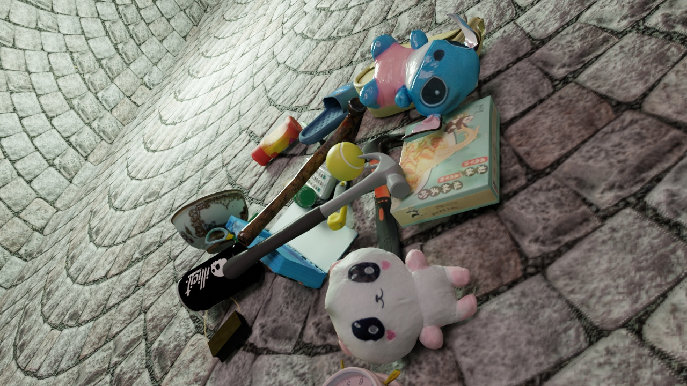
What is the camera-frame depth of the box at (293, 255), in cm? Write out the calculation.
Edge pixels: (231, 215), (333, 261)
Actual size across the line of sight ≈ 19.6 cm
Apparent size = √((333 − 231)² + (261 − 215)²) = 112 px
Focal length ≈ 490 px
Distance from the camera = focal length × actual size / apparent size = 490 × 19.6 / 112 = 85.8 cm
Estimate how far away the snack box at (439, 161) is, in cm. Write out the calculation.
Edge pixels: (489, 96), (401, 225)
Actual size across the line of sight ≈ 22.6 cm
Apparent size = √((489 − 401)² + (225 − 96)²) = 156 px
Distance from the camera = focal length × actual size / apparent size = 490 × 22.6 / 156 = 71.0 cm
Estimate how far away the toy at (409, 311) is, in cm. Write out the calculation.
Edge pixels: (324, 305), (476, 305)
Actual size across the line of sight ≈ 18.3 cm
Apparent size = 476 − 324 = 152 px
Distance from the camera = focal length × actual size / apparent size = 490 × 18.3 / 152 = 59.0 cm
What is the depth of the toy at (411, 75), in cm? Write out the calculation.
Edge pixels: (360, 102), (475, 32)
Actual size across the line of sight ≈ 21.1 cm
Apparent size = √((475 − 360)² + (102 − 32)²) = 135 px
Distance from the camera = focal length × actual size / apparent size = 490 × 21.1 / 135 = 76.6 cm
